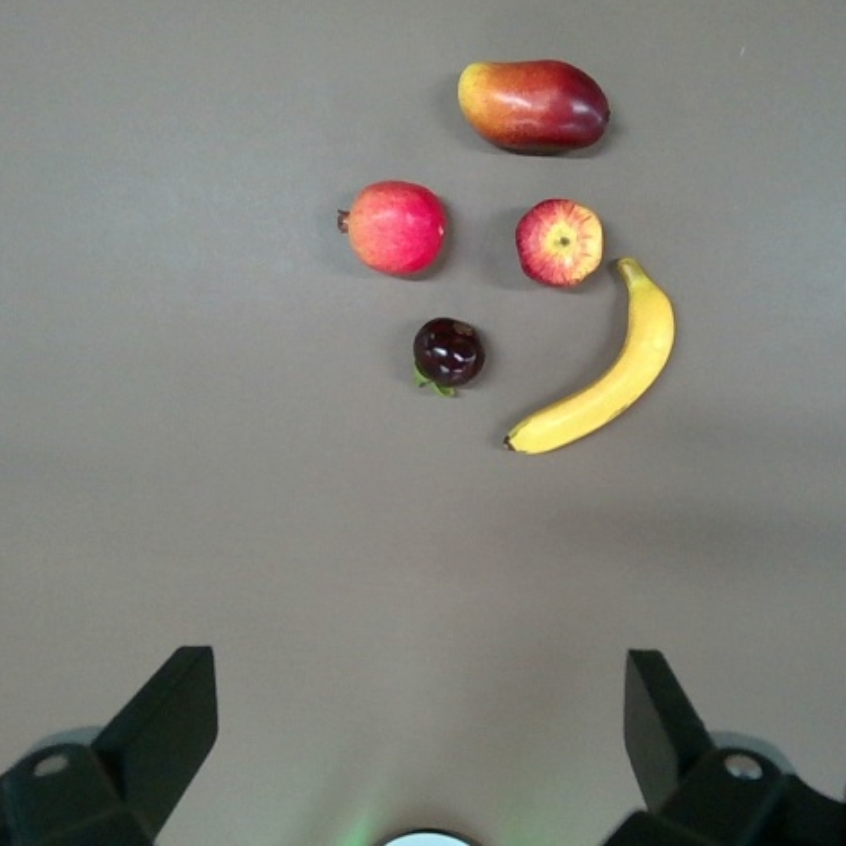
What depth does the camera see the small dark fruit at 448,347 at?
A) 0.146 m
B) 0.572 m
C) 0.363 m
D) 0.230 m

B

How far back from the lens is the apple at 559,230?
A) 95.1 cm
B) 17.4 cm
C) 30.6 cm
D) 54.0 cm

D

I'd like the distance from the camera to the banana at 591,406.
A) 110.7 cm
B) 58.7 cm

B

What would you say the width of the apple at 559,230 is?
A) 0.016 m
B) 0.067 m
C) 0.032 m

B

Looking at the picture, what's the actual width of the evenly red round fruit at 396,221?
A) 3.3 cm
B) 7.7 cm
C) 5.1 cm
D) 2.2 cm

B

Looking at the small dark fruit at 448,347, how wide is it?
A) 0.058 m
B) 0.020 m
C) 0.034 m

A

